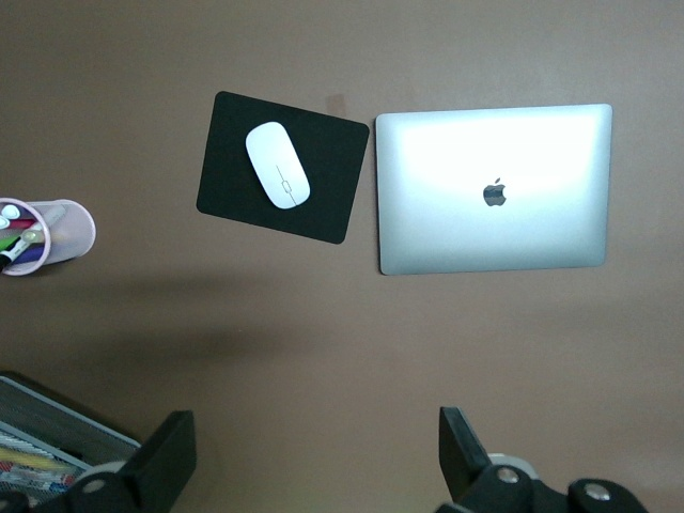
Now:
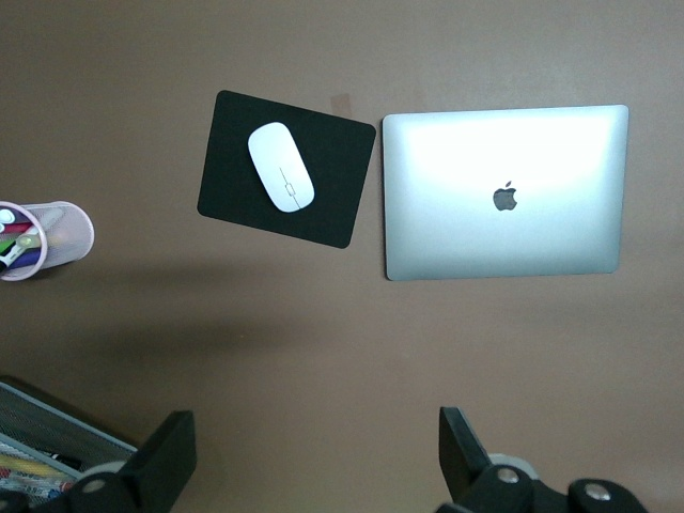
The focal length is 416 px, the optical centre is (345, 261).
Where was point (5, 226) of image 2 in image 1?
[11, 221]
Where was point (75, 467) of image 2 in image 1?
[78, 457]
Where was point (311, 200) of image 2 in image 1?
[307, 197]
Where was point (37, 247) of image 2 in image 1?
[41, 242]
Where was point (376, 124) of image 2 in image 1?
[369, 123]
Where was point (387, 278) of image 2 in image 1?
[381, 273]
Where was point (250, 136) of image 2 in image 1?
[248, 135]
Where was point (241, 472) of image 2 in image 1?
[239, 465]
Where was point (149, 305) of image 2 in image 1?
[149, 300]
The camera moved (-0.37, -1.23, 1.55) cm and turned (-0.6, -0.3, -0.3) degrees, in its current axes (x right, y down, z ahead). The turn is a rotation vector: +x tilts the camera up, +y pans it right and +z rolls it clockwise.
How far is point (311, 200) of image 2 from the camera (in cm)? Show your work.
Match in image 1: (307, 197)
Lens distortion: small
Corrected for the turn = (307, 197) rotated by (0.6, 0.3, 0.3) degrees = (309, 192)
Shift in y = 192 - 200 = -8 px, too small to triangulate
Depth ≈ 52.4 cm
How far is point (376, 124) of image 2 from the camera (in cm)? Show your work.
Match in image 1: (369, 123)
Lens distortion: small
Corrected for the turn = (369, 123) rotated by (0.6, 0.3, 0.3) degrees = (372, 118)
Shift in y = 118 - 124 = -6 px, too small to triangulate
Depth ≈ 52.0 cm
